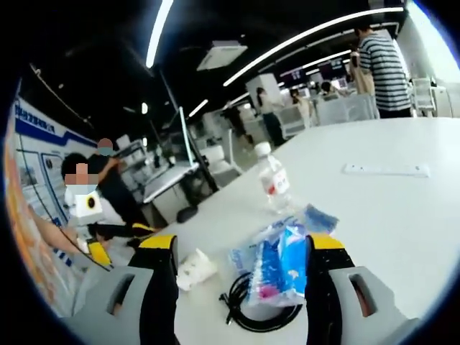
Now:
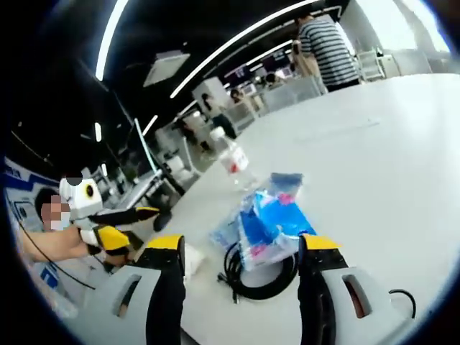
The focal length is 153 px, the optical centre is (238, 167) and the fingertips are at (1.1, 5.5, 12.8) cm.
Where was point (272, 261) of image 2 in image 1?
[277, 305]
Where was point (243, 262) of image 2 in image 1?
[249, 292]
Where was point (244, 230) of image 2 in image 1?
[261, 261]
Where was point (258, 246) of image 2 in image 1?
[268, 285]
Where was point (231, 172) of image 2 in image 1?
[268, 193]
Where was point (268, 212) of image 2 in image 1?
[291, 253]
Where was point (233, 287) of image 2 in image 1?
[231, 311]
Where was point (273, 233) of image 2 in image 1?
[286, 284]
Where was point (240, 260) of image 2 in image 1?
[247, 288]
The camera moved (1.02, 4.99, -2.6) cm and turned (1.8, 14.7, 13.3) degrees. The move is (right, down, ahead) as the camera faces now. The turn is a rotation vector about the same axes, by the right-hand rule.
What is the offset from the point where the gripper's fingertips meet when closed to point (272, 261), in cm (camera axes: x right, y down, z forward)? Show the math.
Match in image 1: (277, 305)
Lens distortion: too large to triangulate
Estimated depth ≈ 15.9 cm
Right of the camera ≈ 4.2 cm
Down from the camera ≈ 11.7 cm
Offset = (right, down, depth) − fingertips = (4.2, 11.7, 15.9) − (1.1, 5.5, 12.8) = (3.1, 6.2, 3.1) cm
Would closing now pinch that exact spot? no
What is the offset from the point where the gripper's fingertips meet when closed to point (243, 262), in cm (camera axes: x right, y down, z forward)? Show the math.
Match in image 1: (249, 292)
Lens distortion: too large to triangulate
Estimated depth ≈ 17.5 cm
Right of the camera ≈ 0.6 cm
Down from the camera ≈ 12.8 cm
Offset = (right, down, depth) − fingertips = (0.6, 12.8, 17.5) − (1.1, 5.5, 12.8) = (-0.5, 7.3, 4.7) cm
Would closing now pinch that exact spot? no
